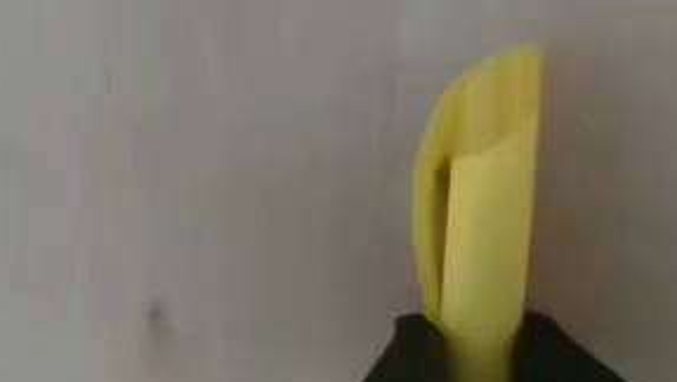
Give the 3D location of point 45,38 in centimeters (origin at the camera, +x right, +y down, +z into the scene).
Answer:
(-4.2, -2.2, 11.6)

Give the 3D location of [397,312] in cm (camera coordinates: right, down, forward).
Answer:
(0.9, 1.7, 10.9)

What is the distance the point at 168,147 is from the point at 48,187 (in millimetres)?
21

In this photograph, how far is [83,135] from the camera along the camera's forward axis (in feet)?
0.384

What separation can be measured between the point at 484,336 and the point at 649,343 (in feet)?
0.075

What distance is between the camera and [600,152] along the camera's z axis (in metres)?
0.097

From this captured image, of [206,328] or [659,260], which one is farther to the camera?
[206,328]

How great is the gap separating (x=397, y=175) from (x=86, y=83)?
48 millimetres

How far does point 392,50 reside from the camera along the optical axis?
102mm

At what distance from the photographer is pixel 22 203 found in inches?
4.81

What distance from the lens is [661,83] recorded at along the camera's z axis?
0.307ft

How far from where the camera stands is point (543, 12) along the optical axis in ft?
0.316

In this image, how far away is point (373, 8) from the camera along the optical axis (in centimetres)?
10.2

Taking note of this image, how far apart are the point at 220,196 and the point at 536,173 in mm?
45

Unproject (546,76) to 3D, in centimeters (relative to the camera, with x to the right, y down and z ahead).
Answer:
(2.7, -1.5, 9.7)

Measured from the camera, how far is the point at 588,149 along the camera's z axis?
3.84 inches

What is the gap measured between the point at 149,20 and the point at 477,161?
0.050 m

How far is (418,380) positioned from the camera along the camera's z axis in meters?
0.081
